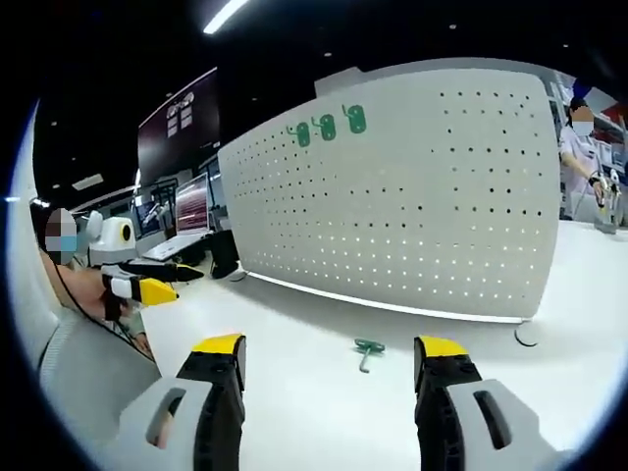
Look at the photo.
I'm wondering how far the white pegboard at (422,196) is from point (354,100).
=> The distance is about 172 millimeters.
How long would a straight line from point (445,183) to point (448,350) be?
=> Looks like 224 millimeters.
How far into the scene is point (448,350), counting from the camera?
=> It's about 75 millimeters away.
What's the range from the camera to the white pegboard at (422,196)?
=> It's about 255 millimeters away.
